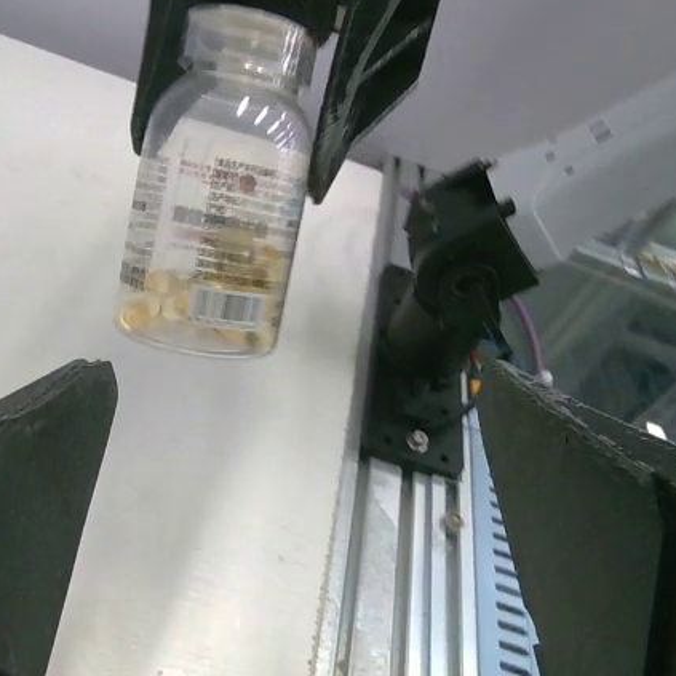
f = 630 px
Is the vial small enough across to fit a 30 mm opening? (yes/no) no
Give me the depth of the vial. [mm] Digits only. 168
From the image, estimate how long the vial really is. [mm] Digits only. 95
